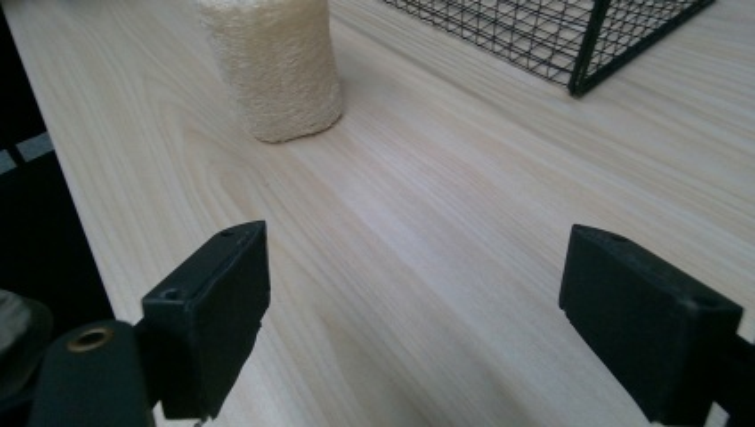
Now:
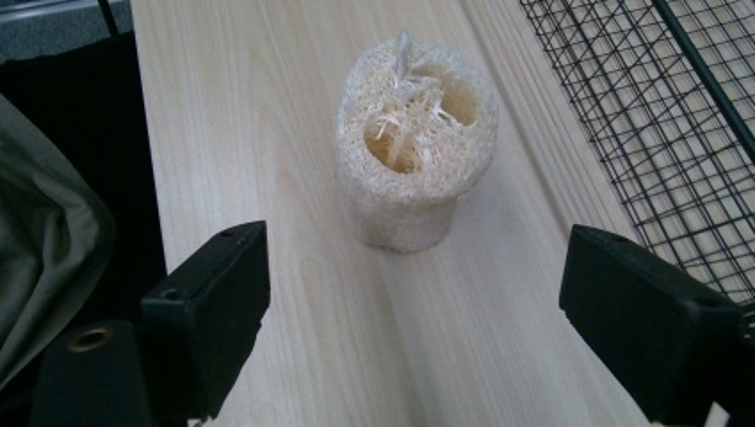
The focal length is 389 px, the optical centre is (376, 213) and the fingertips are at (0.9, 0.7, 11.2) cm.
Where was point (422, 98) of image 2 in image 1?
out of view
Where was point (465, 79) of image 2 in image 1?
out of view
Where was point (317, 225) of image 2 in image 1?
[228, 150]
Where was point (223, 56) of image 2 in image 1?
[119, 85]
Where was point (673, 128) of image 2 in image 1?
out of view
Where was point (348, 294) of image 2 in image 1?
[271, 182]
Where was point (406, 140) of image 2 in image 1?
out of view
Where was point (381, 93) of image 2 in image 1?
out of view
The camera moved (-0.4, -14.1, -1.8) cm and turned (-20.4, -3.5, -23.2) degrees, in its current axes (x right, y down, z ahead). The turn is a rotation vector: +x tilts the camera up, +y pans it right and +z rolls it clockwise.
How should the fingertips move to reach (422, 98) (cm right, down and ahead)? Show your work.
In image 1: out of view, so can't triangulate
Estimated depth: about 13.9 cm
Right of the camera = (x - centre x) * depth / focal length = (422 - 376) * 13.9 / 389 = 1.6 cm
Down from the camera = (y - centre y) * depth / focal length = (98 - 213) * 13.9 / 389 = -4.1 cm
From the fingertips = (right, down, depth) - fingertips = (1.6, -4.1, 13.9) - (0.9, 0.7, 11.2) = (0.7, -4.8, 2.7) cm
Between the fingers? no
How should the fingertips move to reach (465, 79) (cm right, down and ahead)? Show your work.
In image 1: out of view, so can't triangulate
Estimated depth: about 13.9 cm
Right of the camera = (x - centre x) * depth / focal length = (465 - 376) * 13.9 / 389 = 3.2 cm
Down from the camera = (y - centre y) * depth / focal length = (79 - 213) * 13.9 / 389 = -4.8 cm
From the fingertips = (right, down, depth) - fingertips = (3.2, -4.8, 13.9) - (0.9, 0.7, 11.2) = (2.3, -5.5, 2.7) cm
Between the fingers? no
